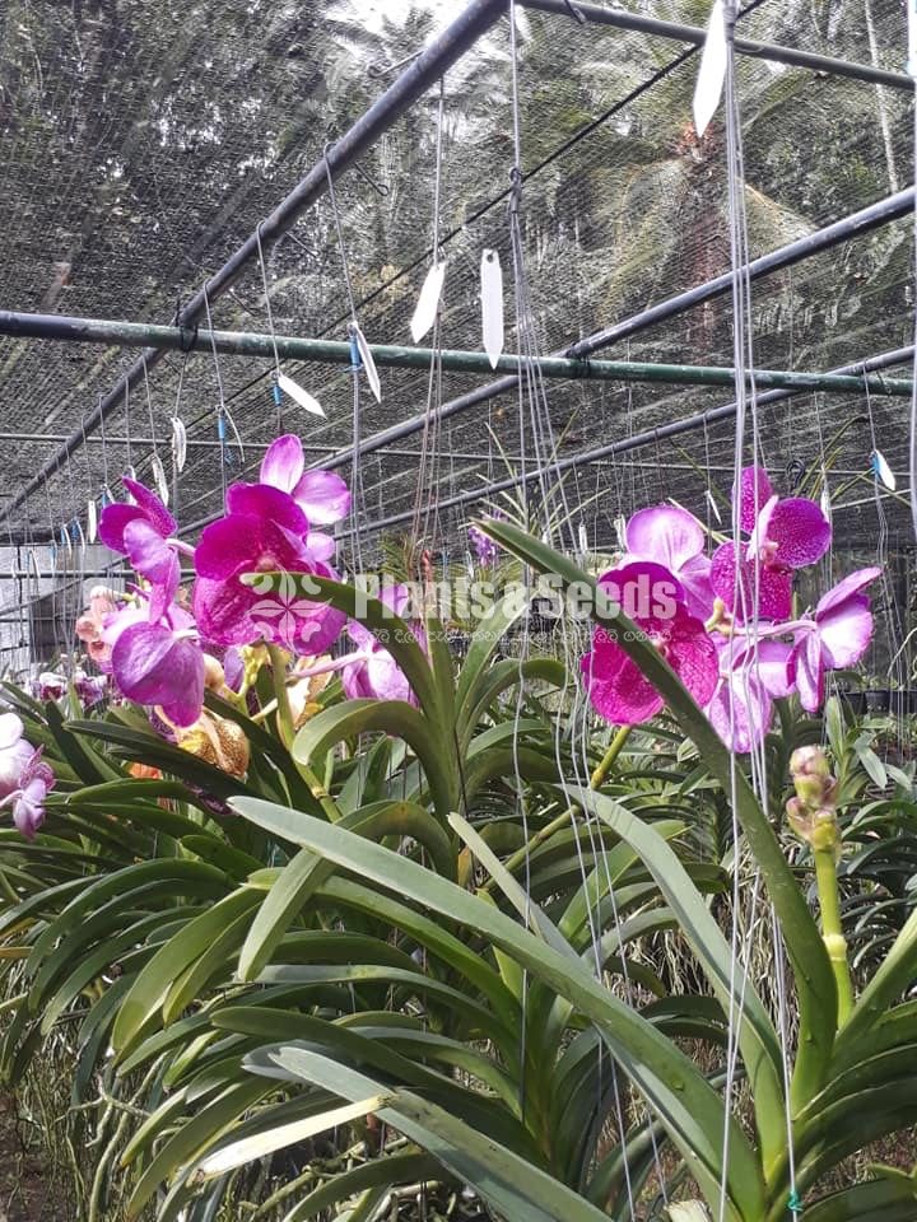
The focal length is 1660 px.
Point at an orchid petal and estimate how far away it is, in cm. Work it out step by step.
Location: (266, 505)
Edges: (227, 490), (307, 522)
Apparent size = sqrt((307 - 227)^2 + (522 - 490)^2) = 86 px
Real size: about 4.8 cm
Depth = focal length * real size / apparent size = 1660 * 4.8 / 86 = 92.7 cm
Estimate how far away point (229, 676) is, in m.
1.094
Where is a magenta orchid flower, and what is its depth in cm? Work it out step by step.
Location: (260, 551)
Edges: (234, 484), (282, 644)
Apparent size = sqrt((282 - 234)^2 + (644 - 484)^2) = 167 px
Real size: about 9.3 cm
Depth = focal length * real size / apparent size = 1660 * 9.3 / 167 = 92.4 cm
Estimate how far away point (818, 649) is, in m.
0.798
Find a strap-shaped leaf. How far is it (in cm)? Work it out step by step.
Location: (746, 815)
Edges: (492, 519), (828, 1069)
Apparent size = sqrt((828 - 492)^2 + (1069 - 519)^2) = 645 px
Real size: about 28.5 cm
Depth = focal length * real size / apparent size = 1660 * 28.5 / 645 = 73.3 cm
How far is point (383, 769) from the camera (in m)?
1.193
